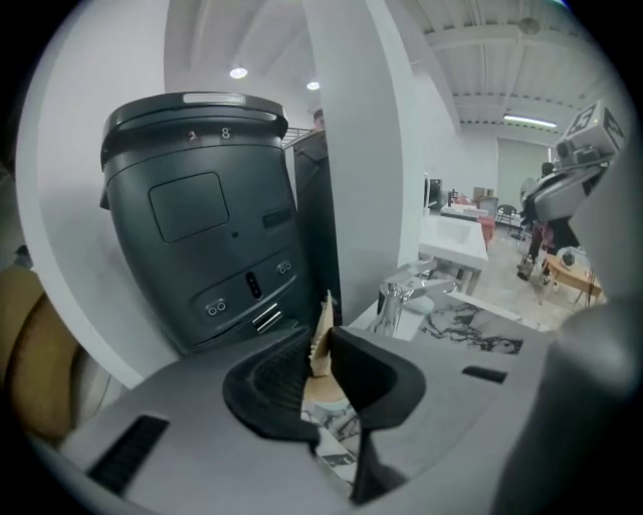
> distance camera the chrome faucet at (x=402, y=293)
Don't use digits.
nine inches
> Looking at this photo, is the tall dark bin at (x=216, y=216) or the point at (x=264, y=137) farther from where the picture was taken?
the point at (x=264, y=137)
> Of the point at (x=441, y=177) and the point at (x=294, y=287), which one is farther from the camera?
the point at (x=441, y=177)
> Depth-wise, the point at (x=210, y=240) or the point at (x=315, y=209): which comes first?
the point at (x=210, y=240)
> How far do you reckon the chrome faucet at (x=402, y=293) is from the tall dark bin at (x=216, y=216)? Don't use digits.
sixteen inches
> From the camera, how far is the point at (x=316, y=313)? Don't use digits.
twenty-eight inches
